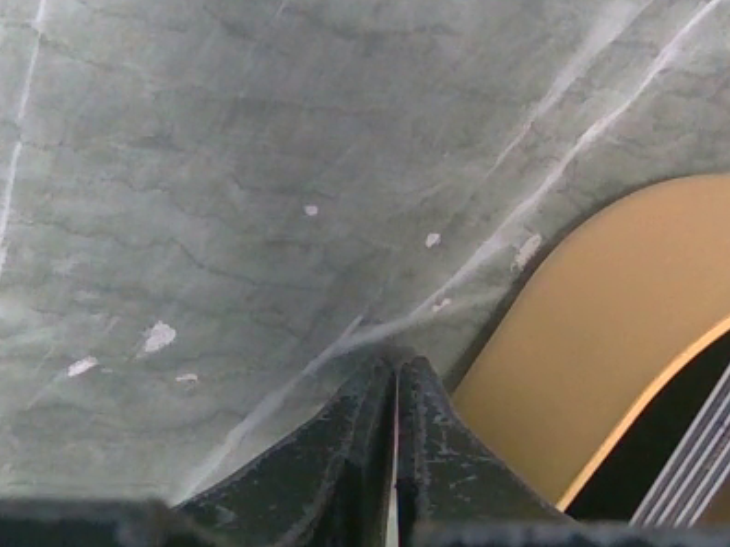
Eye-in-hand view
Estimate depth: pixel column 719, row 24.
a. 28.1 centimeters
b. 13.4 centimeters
b
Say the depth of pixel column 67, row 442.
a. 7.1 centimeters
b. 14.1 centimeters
b
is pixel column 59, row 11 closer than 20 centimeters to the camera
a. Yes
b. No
a
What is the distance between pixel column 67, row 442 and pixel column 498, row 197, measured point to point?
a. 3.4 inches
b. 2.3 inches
a
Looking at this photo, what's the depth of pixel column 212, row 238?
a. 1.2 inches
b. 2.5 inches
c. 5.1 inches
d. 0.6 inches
c
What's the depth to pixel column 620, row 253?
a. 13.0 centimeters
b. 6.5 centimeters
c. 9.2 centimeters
a
